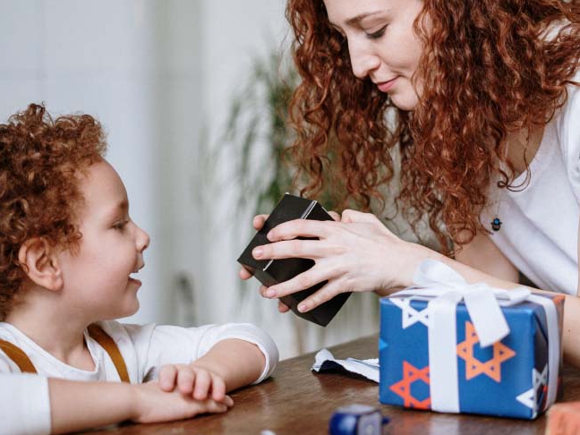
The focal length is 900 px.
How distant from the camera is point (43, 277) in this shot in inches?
51.7

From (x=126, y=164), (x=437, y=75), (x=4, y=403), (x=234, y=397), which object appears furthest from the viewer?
(x=126, y=164)

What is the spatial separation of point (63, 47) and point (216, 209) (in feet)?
3.35

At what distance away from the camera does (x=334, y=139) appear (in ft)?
6.98

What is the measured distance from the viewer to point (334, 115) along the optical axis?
1826mm

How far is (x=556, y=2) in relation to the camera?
1559mm

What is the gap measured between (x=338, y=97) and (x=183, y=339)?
63cm

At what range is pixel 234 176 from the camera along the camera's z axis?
360cm

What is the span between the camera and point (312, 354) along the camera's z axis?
1.59 metres

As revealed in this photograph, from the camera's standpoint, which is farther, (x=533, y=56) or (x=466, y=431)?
(x=533, y=56)

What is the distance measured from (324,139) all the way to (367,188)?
140 millimetres

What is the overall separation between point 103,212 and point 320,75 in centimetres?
62

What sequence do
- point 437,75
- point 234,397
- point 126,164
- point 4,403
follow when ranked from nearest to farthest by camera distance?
point 4,403, point 234,397, point 437,75, point 126,164

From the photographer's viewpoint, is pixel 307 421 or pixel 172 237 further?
pixel 172 237

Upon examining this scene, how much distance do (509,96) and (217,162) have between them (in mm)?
2509

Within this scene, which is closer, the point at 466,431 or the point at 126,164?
the point at 466,431

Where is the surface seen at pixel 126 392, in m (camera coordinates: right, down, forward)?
(-0.20, 0.22, 1.12)

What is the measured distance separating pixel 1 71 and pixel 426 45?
1907 mm

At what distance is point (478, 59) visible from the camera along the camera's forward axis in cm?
152

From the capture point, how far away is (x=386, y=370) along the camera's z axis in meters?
1.16

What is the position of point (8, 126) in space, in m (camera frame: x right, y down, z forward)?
(-0.42, -0.14, 1.36)

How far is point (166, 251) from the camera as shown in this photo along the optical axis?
12.6 feet

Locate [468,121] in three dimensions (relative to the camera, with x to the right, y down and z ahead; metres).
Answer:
(0.30, -0.16, 1.50)
